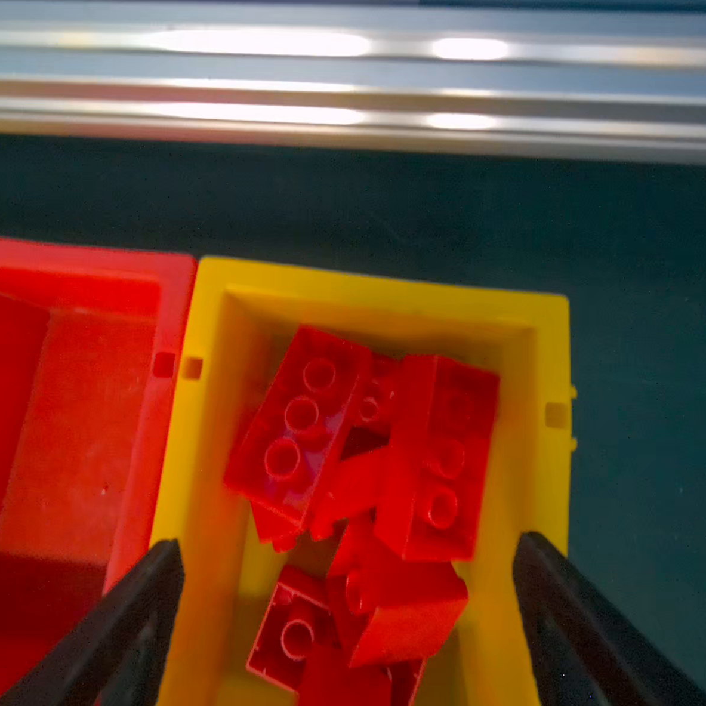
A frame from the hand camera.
Input: what's the in-plane offset to the yellow bin at (504, 332) from the tool tip's line
Output: 57 millimeters right, then 29 millimeters up
Input: How far is the yellow bin at (504, 332) beyond where the jaws currently end, along the gripper axis?
Output: 54 millimeters
